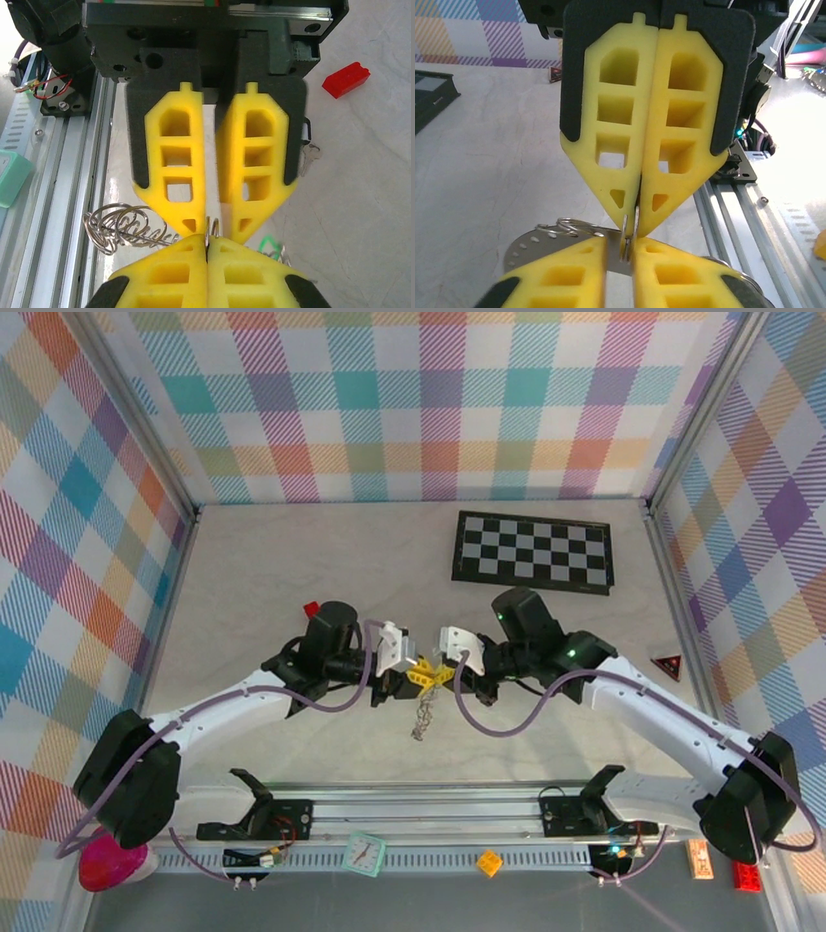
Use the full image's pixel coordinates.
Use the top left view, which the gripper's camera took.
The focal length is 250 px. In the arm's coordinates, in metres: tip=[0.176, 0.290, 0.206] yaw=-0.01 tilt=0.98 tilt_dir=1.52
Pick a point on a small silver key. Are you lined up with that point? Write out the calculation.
Small silver key: pixel (310, 156)
Where the gripper would land if lowered vertically: (195, 280)
Error right in the picture ≈ 0.152 m
Error up in the picture ≈ 0.148 m
Picture right, in the arm's axes = (cos(yaw), sin(yaw)) = (cos(-0.01), sin(-0.01)) = (1.000, -0.010)
Picture up, in the arm's axes = (-sin(yaw), cos(yaw)) = (0.010, 1.000)
Move = error right × picture right + error up × picture up = 0.152 × (1.000, -0.010) + 0.148 × (0.010, 1.000) = (0.153, 0.146) m
Goal = tip + move = (0.176, 0.290) + (0.153, 0.146) = (0.329, 0.436) m
Length of the move = √(0.153² + 0.146²) = 0.211 m
Lined up (within 0.02 m)? 0.211 ≥ 0.02, so no
